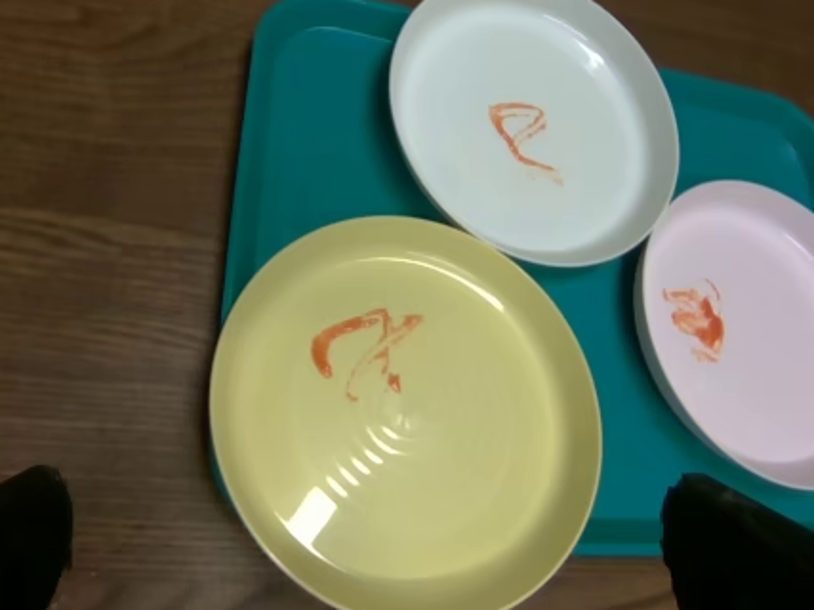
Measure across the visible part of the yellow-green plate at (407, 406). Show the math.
Actual span ≈ 18.2 cm
Edges: (212, 419), (599, 419)
Span in the image = 599 - 212 = 387 px
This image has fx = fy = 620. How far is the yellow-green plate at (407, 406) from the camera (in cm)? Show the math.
Distance from the camera = focal length * actual span / span in the image = 620 * 18.2 / 387 = 29.2 cm
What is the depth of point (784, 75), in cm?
47.9
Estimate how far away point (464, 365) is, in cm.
30.9
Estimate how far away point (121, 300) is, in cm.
28.7
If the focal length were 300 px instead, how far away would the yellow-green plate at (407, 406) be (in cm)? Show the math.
Distance from the camera = focal length * actual span / span in the image = 300 * 18.2 / 387 = 14.1 cm
